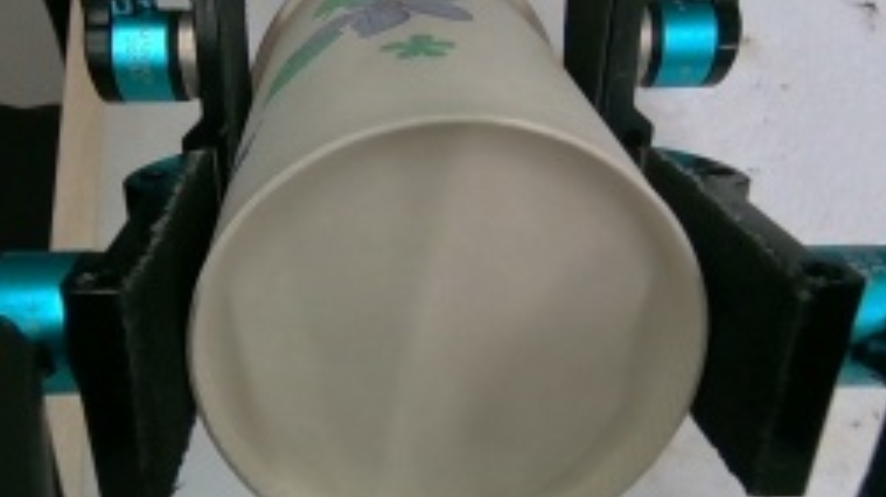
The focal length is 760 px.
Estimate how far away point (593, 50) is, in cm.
13.1
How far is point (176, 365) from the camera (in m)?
0.09
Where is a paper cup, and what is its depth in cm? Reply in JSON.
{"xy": [453, 309], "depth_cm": 7.9}
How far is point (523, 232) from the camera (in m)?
0.08
